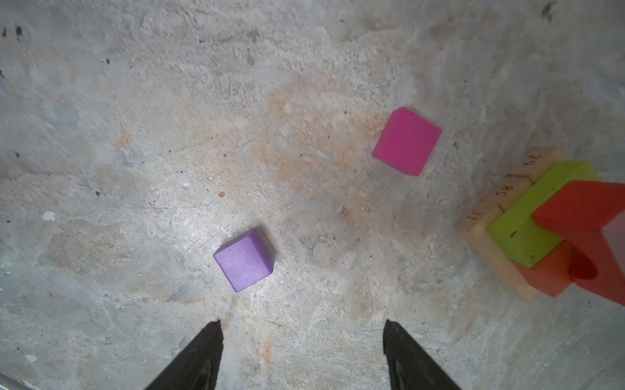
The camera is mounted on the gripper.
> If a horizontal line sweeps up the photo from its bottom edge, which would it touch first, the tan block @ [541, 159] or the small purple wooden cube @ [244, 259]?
the small purple wooden cube
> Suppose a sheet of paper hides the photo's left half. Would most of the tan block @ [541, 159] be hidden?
no
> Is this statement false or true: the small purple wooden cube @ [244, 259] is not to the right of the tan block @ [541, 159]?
true
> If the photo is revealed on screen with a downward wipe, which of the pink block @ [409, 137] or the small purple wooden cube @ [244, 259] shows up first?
the pink block
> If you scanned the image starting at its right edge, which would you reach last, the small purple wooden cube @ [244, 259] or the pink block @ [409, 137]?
the small purple wooden cube
